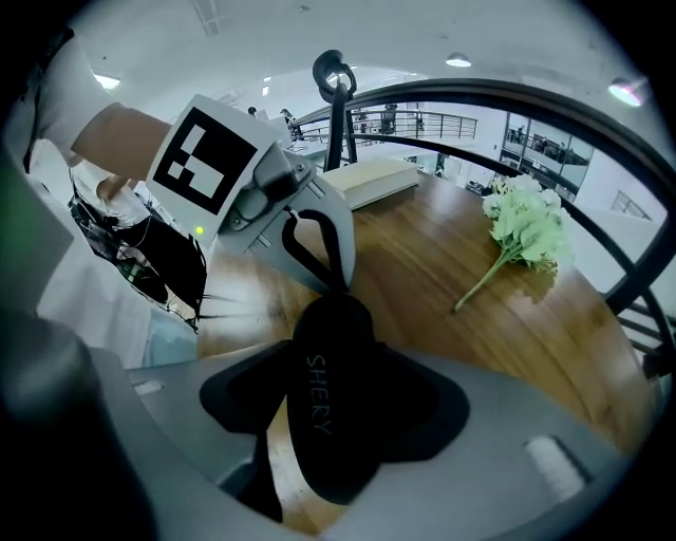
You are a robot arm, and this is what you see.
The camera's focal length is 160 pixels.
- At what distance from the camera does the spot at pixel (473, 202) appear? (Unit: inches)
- I'd estimate 10.3 inches.
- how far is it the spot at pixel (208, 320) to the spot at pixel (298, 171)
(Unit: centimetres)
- Roughly 23.8 centimetres in a straight line.
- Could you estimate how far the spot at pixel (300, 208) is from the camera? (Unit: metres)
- Somewhere near 0.127 metres.
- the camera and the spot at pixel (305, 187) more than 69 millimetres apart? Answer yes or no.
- yes
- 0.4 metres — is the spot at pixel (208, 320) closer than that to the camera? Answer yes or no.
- yes
